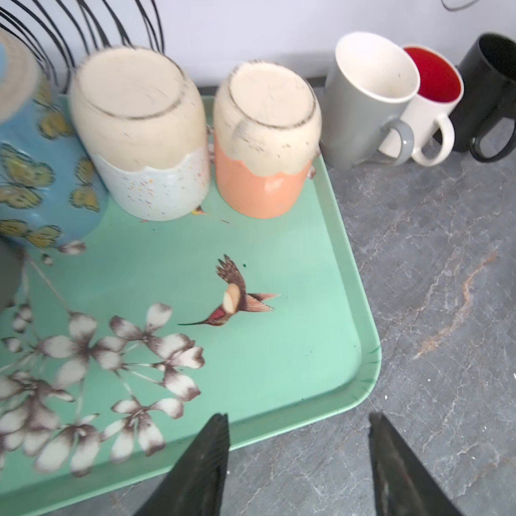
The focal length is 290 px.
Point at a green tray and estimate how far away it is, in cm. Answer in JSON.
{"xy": [292, 360], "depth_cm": 24.4}
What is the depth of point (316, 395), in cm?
23.9
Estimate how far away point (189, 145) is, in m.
0.212
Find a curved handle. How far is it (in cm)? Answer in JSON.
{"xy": [443, 120], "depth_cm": 30.4}
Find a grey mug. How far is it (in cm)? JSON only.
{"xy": [373, 73], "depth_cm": 28.9}
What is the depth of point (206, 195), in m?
0.281
